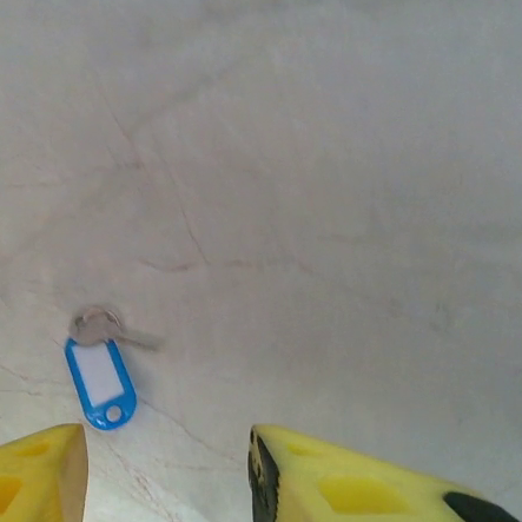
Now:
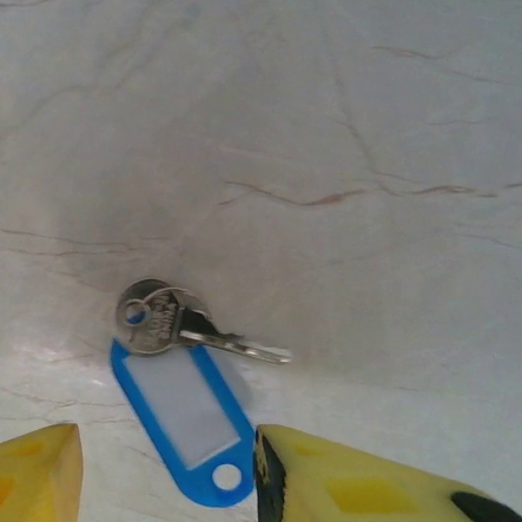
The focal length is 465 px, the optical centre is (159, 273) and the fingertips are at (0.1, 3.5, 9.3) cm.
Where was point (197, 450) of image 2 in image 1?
[100, 396]
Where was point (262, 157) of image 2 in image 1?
[150, 248]
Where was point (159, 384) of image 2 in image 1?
[87, 361]
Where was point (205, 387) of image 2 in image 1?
[111, 363]
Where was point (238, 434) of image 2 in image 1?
[123, 389]
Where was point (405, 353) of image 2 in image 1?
[225, 355]
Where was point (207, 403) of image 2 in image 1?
[111, 372]
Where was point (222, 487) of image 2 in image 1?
[109, 419]
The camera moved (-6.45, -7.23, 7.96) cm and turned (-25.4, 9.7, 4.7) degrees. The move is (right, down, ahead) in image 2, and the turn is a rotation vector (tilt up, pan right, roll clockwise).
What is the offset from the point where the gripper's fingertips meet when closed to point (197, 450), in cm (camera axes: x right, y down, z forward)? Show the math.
Match in image 1: (100, 396)
Lens distortion: small
Corrected for the turn = (100, 396) rotated by (25.4, -9.7, -4.7) degrees = (20, 194)
Shift in y = 194 − 450 = -256 px
Pixels from centre = 194 − 273 = -79 px
Depth = (focal length × move down − pixels from centre × move ahead) ÷ shift = (465 × (-7.23) − (-79) × 7.96) ÷ (-256) = (-3361.95 − (-628.84)) ÷ (-256) = -2733.11 ÷ (-256) = 10.7 cm
Right of the camera = (x − centre x) × depth ÷ focal length = (197 − 159) × 10.7 ÷ 465 = 0.9 cm
Down from the camera = (y − centre y) × depth ÷ focal length = (450 − 273) × 10.7 ÷ 465 = 4.1 cm
Offset = (right, down, depth) − fingertips = (0.9, 4.1, 10.7) − (0.1, 3.5, 9.3) = (0.8, 0.6, 1.4) cm
Between the fingers? maybe
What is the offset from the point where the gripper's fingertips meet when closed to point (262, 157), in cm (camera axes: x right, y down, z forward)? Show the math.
Match in image 1: (150, 248)
Lens distortion: small
Corrected for the turn = (150, 248) rotated by (25.4, -9.7, -4.7) degrees = (50, 22)
Shift in x = 50 − 262 = -212 px
Pixels from centre = 50 − 159 = -109 px
Depth = (focal length × move right − pixels from centre × move ahead) ÷ shift = (465 × (-6.45) − (-109) × 7.96) ÷ (-212) = (-2999.25 − (-867.64)) ÷ (-212) = -2131.61 ÷ (-212) = 10.1 cm
Right of the camera = (x − centre x) × depth ÷ focal length = (262 − 159) × 10.1 ÷ 465 = 2.2 cm
Down from the camera = (y − centre y) × depth ÷ focal length = (157 − 273) × 10.1 ÷ 465 = -2.5 cm
Offset = (right, down, depth) − fingertips = (2.2, -2.5, 10.1) − (0.1, 3.5, 9.3) = (2.1, -6.0, 0.8) cm
Between the fingers? no
